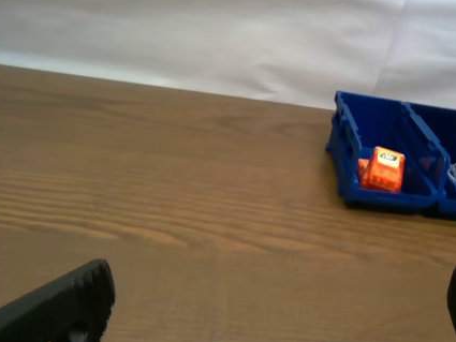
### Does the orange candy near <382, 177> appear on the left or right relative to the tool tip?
I'd say right.

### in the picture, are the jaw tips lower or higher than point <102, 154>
In the picture, the jaw tips appear lower than point <102, 154>.

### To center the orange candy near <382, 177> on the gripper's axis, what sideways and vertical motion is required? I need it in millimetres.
Shift 103 millimetres right and 119 millimetres down.

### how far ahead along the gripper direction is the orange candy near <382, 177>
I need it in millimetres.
Still 271 millimetres.

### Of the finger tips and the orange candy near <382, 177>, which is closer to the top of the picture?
The orange candy near <382, 177> is closer to the top edge than the finger tips.

